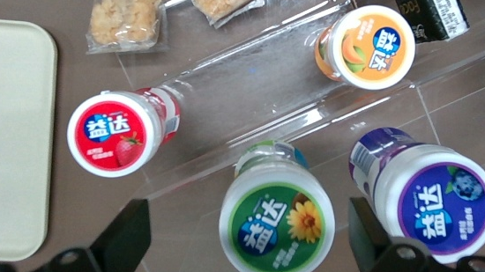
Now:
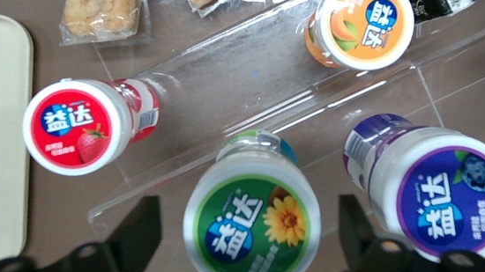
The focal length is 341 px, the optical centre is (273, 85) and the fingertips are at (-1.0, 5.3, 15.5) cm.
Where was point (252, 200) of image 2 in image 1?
[278, 204]
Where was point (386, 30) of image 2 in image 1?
[390, 55]
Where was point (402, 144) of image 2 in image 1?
[403, 159]
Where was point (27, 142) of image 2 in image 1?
[71, 147]
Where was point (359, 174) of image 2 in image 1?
[364, 181]
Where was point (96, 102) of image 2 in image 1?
[133, 113]
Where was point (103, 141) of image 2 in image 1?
[138, 147]
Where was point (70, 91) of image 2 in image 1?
[110, 103]
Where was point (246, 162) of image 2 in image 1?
[272, 172]
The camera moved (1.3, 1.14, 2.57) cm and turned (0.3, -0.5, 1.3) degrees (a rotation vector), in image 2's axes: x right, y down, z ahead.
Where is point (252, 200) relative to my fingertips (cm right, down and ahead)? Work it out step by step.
In image 1: (278, 204)
Lens distortion: small
With the camera's turn undone = (278, 204) rotated by (-0.3, 0.5, -1.3) degrees = (284, 206)
Parallax in x = 284 - 252 = 32 px
Pixels from centre = 284 - 273 = 11 px
Depth = (focal length * move right - pixels from centre * move ahead) / parallax = (341 * 1.3 - 11 * 2.57) / 32 = (443.3 - 28.27) / 32 = 415.03 / 32 = 13.0 cm
Right of the camera = (x - centre x) * depth / focal length = (252 - 273) * 13.0 / 341 = -0.8 cm
Down from the camera = (y - centre y) * depth / focal length = (200 - 85) * 13.0 / 341 = 4.4 cm
From the fingertips = (right, down, depth) - fingertips = (-0.8, 4.4, 13.0) - (-1.0, 5.3, 15.5) = (0.2, -0.9, -2.5) cm
Would closing now pinch that exact spot? maybe
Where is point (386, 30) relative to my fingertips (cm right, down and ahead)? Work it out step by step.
In image 1: (390, 55)
Lens distortion: small
With the camera's turn undone = (390, 55) rotated by (-0.3, 0.5, -1.3) degrees = (393, 54)
Parallax in y = 54 - 30 = 24 px
Pixels from centre = 54 - 85 = -31 px
Depth = (focal length * move down - pixels from centre * move ahead) / parallax = (341 * 1.14 - (-31) * 2.57) / 24 = (388.74 - (-79.67)) / 24 = 468.41 / 24 = 19.5 cm
Right of the camera = (x - centre x) * depth / focal length = (386 - 273) * 19.5 / 341 = 6.5 cm
Down from the camera = (y - centre y) * depth / focal length = (30 - 85) * 19.5 / 341 = -3.1 cm
From the fingertips = (right, down, depth) - fingertips = (6.5, -3.1, 19.5) - (-1.0, 5.3, 15.5) = (7.5, -8.4, 4.0) cm
Would closing now pinch that exact spot? no
